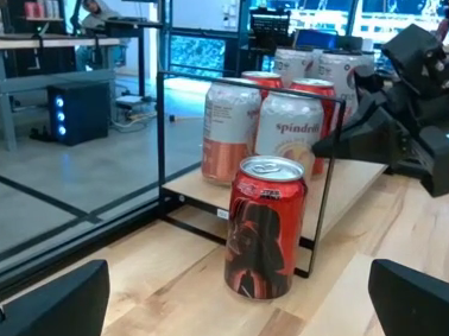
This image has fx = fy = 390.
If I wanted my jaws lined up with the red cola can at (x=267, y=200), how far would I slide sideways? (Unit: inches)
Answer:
Should be 1.5 in right.
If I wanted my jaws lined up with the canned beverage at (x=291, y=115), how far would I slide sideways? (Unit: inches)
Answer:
Should be 2.9 in right.
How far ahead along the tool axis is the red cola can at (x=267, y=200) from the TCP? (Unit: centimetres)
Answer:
About 18.6 cm, forward only.
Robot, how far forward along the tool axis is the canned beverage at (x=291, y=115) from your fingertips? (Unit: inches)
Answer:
It's 11.4 in.
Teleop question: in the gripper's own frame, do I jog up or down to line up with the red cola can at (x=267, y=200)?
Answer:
Go down.
